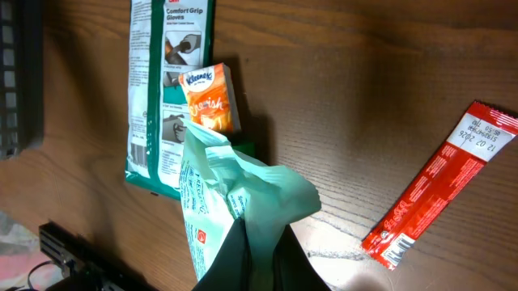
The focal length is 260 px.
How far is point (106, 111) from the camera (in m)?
0.415
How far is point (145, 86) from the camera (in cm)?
34.0
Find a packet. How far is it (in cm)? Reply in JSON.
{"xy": [486, 129], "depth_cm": 19.2}
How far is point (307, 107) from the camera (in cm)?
26.2
